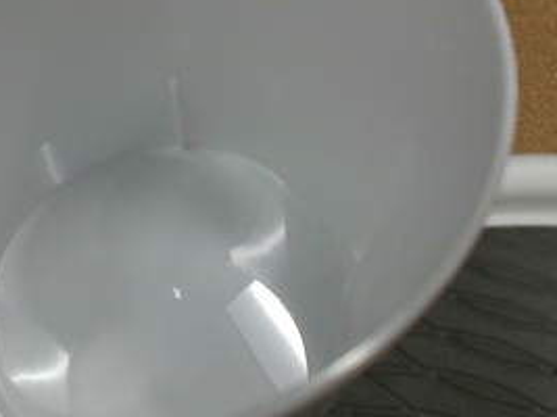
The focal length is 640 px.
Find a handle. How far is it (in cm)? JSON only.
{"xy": [526, 184], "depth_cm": 16.5}
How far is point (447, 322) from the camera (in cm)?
15.8
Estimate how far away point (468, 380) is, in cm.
15.0
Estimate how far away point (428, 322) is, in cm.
15.9
